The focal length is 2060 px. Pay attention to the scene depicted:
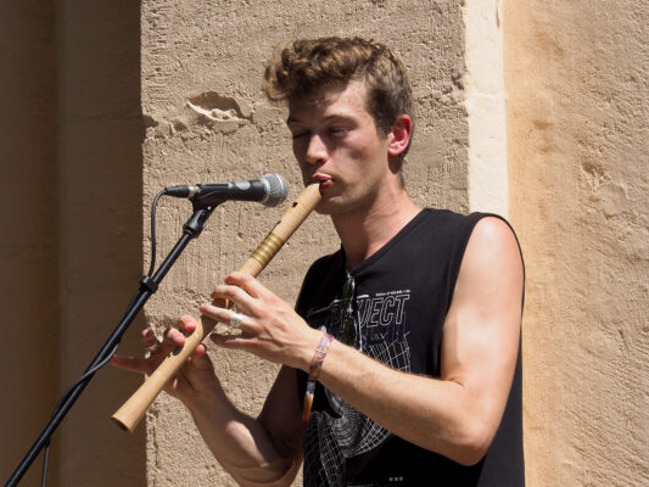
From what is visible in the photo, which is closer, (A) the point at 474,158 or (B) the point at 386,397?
(B) the point at 386,397

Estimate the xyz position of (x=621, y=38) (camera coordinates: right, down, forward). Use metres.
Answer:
(0.83, -0.57, 5.75)

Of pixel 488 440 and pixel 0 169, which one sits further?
pixel 0 169

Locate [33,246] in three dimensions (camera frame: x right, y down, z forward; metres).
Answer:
(-1.23, 0.01, 8.75)

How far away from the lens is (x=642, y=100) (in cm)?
565

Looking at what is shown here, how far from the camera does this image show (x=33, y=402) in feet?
28.3

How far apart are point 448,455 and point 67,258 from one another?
446 cm

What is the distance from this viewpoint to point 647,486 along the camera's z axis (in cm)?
544

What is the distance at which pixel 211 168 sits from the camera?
23.0ft

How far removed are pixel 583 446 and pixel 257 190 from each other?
1616mm

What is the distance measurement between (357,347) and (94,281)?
3741 millimetres

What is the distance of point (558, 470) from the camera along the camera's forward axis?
576cm

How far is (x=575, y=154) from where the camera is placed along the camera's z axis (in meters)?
5.87

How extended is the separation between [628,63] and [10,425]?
3696mm

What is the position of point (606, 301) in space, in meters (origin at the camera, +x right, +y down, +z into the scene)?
(0.77, 0.16, 5.64)

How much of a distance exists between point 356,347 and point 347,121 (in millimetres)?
548

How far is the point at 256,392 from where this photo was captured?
6.63 m

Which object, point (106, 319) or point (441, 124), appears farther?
point (106, 319)

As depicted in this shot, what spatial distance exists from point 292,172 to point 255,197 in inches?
85.2

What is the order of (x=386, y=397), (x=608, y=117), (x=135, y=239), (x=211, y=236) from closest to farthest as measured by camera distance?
1. (x=386, y=397)
2. (x=608, y=117)
3. (x=211, y=236)
4. (x=135, y=239)

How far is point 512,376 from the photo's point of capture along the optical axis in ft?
13.9

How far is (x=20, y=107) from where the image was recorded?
8830 millimetres

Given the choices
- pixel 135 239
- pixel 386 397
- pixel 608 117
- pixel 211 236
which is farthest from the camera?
pixel 135 239
